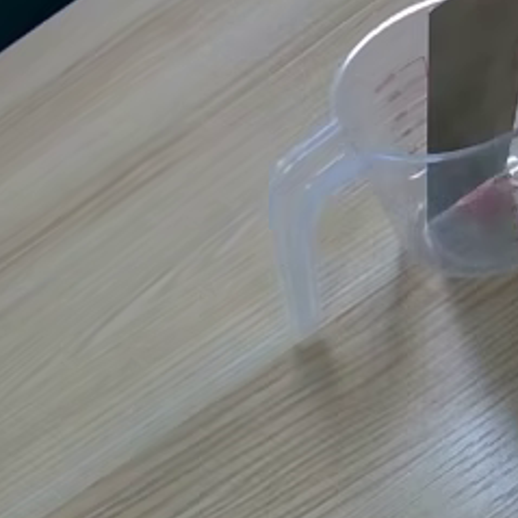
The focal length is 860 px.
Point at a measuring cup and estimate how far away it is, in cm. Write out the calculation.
Location: (462, 222)
Opposite edges: (389, 19), (473, 275)
Size in the image = √((473 − 389)² + (275 − 19)²) = 269 px
Actual size ≈ 11.0 cm
Depth = focal length × actual size ÷ size in the image = 860 × 11.0 ÷ 269 = 35.2 cm
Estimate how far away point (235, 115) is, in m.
0.488
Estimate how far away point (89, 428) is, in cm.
40.4
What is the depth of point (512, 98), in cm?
32.4
